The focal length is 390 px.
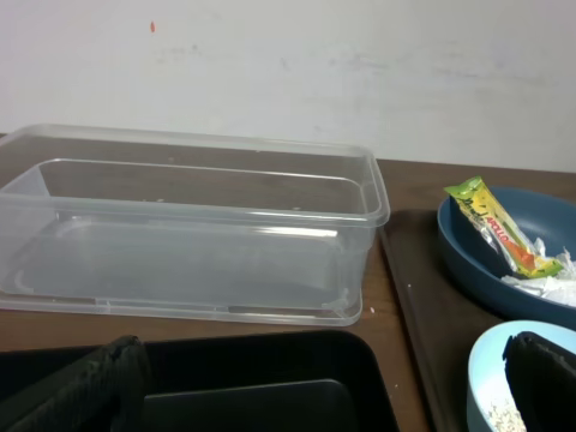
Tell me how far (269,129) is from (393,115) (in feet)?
0.617

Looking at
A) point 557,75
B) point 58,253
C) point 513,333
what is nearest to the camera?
point 513,333

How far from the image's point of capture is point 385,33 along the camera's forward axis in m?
0.524

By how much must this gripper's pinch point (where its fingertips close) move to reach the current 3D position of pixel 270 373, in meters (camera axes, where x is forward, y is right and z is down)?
(0.170, -0.020, 0.073)

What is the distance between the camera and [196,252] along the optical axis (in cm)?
29.6

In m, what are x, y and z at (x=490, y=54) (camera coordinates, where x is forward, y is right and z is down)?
(0.530, 0.289, -0.231)

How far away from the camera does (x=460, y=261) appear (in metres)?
0.329

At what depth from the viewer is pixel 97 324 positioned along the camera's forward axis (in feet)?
1.019

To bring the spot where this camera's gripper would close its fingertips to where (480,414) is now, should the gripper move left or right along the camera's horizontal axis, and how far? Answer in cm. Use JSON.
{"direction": "right", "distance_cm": 9.9}

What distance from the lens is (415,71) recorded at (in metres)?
0.546

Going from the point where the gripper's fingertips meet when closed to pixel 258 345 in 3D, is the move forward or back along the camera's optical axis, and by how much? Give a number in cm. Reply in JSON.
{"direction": "forward", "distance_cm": 16.1}

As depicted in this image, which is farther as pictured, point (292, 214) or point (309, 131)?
point (309, 131)

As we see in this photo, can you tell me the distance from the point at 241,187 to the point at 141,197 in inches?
4.22

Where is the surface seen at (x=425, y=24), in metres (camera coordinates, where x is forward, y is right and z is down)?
(0.516, 0.188, -0.262)

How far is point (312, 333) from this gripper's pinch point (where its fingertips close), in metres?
0.168

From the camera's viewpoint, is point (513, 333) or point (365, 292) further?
point (365, 292)

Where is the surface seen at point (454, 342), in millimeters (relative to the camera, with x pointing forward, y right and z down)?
(299, 133, 101)

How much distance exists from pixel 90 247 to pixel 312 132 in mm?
378

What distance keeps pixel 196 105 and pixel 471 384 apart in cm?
51.0

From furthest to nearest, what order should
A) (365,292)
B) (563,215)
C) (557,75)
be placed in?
(557,75)
(563,215)
(365,292)

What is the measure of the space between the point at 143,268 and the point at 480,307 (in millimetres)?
286

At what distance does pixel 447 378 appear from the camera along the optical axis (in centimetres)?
27.1

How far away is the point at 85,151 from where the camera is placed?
0.398 metres

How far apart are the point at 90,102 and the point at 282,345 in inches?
19.65

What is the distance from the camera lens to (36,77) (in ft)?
1.881

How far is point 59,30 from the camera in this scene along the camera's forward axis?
542 mm

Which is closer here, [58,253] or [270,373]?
[270,373]
